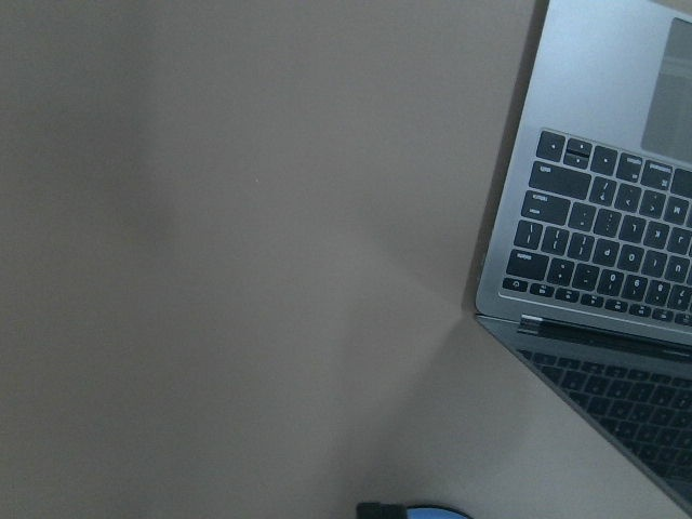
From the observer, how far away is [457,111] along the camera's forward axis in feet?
0.99

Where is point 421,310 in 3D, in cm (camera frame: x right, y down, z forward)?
(4.7, 3.0, 31.6)

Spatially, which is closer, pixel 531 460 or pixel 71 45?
pixel 71 45

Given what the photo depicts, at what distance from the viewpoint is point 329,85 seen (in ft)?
0.94

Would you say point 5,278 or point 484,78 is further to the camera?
point 484,78

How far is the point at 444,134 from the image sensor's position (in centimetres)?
30.3

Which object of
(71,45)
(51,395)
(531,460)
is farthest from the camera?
(531,460)

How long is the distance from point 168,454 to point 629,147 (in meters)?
0.34

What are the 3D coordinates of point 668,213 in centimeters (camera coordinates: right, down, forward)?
(21.4, -3.3, 33.3)

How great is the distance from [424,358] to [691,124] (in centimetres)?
23.3

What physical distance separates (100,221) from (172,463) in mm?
147

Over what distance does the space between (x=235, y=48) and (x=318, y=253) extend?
122 mm

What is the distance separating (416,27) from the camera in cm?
29.1

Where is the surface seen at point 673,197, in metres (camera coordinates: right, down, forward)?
(0.216, -0.043, 0.332)

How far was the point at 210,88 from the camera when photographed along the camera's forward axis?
0.27 meters

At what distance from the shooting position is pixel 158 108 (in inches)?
10.66

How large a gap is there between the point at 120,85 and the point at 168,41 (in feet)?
0.11

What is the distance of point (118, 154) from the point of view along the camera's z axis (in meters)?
0.27

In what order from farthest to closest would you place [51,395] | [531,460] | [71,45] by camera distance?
[531,460] → [51,395] → [71,45]

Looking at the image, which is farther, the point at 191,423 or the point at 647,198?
the point at 647,198

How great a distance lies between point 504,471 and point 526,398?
0.175 ft

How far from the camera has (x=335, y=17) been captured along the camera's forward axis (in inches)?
11.09

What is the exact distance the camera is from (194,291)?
11.33 inches
